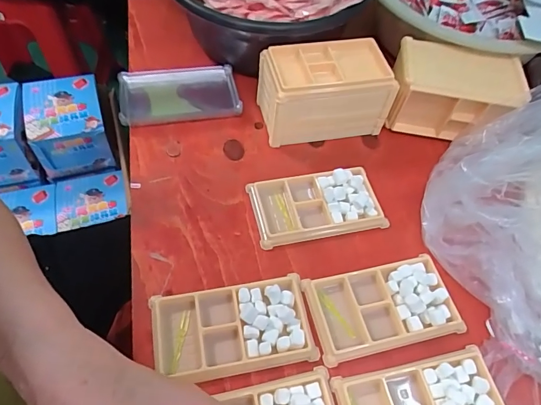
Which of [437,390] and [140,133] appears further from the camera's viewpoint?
[140,133]

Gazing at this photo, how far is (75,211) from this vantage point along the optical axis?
83.7cm

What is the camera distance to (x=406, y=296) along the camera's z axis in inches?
14.56

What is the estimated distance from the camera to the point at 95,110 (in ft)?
2.774

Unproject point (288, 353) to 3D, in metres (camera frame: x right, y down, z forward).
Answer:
(0.015, 0.127, 0.341)

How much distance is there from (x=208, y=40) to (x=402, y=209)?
12.88 inches

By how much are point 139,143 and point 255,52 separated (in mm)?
177

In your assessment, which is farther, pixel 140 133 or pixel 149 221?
pixel 140 133

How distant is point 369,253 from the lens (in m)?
0.408

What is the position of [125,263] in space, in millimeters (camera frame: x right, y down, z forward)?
(-198, 83, 552)

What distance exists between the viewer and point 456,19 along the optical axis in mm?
525

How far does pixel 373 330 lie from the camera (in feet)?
1.218

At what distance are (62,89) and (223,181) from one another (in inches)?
23.69

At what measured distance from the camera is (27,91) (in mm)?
830

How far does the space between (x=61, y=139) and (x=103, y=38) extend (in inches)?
24.79

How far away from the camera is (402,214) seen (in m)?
0.444

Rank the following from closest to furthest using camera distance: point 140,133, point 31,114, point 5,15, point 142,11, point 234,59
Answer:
1. point 140,133
2. point 234,59
3. point 142,11
4. point 31,114
5. point 5,15

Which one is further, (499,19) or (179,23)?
(179,23)

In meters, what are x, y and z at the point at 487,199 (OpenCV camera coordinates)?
(0.206, -0.003, 0.384)

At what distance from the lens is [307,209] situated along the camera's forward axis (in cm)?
43.0

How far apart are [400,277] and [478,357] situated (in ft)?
0.301

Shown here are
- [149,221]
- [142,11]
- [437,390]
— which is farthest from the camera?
[142,11]

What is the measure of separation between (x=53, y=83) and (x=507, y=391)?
92.6 centimetres
